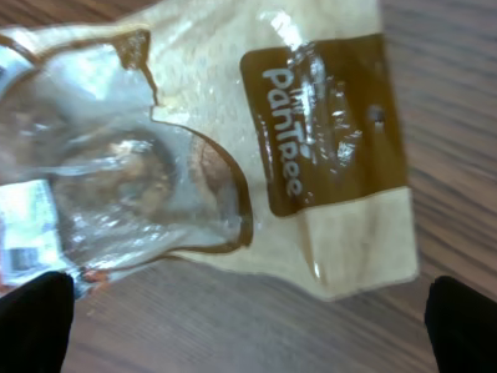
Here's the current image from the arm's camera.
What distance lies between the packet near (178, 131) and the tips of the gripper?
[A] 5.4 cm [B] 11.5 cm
B
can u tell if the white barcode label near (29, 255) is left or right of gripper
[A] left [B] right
A
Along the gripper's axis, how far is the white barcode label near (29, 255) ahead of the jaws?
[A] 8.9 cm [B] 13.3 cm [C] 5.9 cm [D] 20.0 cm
A
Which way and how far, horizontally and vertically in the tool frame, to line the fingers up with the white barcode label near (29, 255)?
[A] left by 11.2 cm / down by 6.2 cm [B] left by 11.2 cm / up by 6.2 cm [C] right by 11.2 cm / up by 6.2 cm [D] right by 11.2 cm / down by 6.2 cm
A
